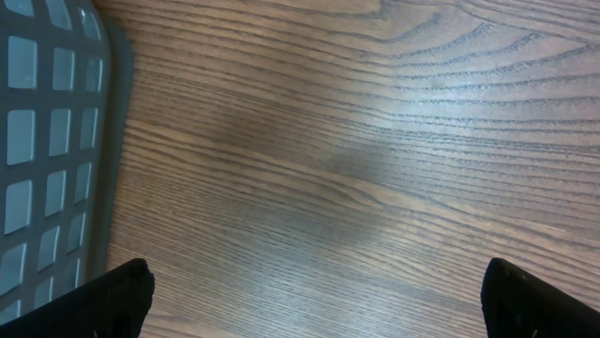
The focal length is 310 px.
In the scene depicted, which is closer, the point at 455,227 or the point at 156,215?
the point at 455,227

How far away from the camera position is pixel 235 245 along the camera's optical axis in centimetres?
24.9

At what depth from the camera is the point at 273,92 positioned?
0.730ft

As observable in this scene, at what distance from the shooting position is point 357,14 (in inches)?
8.08

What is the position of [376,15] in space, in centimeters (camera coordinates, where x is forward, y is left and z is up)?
(20.4, -5.1, 10.4)

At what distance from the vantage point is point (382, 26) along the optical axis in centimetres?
20.4

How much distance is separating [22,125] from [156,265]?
159 mm

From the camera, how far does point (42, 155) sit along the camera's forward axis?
159mm

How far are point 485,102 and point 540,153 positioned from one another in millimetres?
52

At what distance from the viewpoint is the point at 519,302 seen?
0.249 feet

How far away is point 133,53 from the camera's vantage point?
232mm

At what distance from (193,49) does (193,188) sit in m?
0.11

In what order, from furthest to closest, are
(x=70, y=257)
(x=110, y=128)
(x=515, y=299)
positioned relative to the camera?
(x=110, y=128), (x=70, y=257), (x=515, y=299)

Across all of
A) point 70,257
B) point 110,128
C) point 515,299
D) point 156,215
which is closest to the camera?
point 515,299

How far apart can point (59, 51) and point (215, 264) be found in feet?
0.59

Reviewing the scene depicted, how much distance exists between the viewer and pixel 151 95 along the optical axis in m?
0.24

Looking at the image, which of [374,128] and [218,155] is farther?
[218,155]

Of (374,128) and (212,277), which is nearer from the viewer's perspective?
(374,128)

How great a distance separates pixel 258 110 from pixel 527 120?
186 mm

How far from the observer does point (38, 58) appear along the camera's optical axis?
144 millimetres

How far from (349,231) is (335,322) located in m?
0.08

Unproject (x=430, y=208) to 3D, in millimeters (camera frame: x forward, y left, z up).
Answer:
(222, -95, -28)

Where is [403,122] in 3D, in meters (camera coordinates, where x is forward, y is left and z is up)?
(0.214, -0.072, 0.033)
